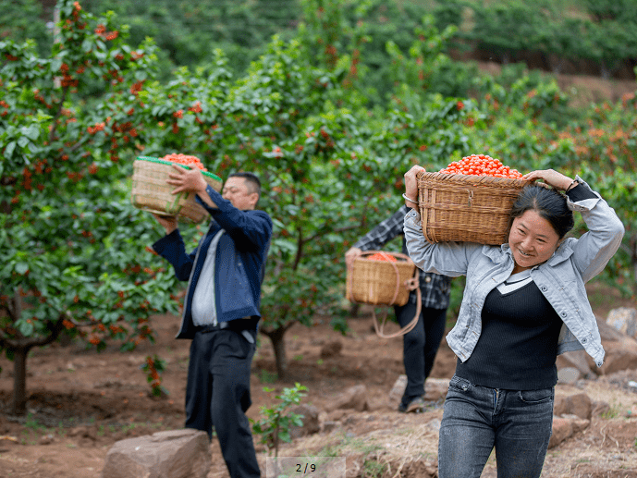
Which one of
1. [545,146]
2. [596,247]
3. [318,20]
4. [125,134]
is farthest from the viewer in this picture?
[318,20]

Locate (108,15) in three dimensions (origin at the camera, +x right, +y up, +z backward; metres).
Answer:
(-1.74, 1.86, -4.88)

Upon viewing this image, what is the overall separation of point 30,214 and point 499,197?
4.45 meters

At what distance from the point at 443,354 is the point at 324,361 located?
5.56 feet

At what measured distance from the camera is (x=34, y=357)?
805 cm

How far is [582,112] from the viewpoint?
80.6ft

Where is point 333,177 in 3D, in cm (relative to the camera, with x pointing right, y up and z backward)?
(16, 69, -663)

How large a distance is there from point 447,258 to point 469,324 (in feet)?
1.00

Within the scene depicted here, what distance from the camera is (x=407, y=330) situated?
463 centimetres

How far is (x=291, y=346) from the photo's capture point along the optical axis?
9.29m

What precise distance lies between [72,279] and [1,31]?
1008 cm

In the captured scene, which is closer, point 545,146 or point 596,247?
point 596,247

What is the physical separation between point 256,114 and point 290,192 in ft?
3.13

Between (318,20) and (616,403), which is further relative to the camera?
(318,20)

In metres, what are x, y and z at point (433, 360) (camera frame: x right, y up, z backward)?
(0.98, -1.04, -5.09)

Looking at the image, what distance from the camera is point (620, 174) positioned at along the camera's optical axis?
9.36 metres

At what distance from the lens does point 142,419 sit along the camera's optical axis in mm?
5656

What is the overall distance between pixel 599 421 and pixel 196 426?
2999 millimetres

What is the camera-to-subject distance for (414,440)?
4.10 meters

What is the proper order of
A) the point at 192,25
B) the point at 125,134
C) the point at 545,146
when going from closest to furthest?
the point at 125,134 → the point at 545,146 → the point at 192,25

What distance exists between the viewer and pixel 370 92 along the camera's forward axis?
1557 cm

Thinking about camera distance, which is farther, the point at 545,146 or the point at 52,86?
the point at 545,146

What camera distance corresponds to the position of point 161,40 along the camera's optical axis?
896 inches
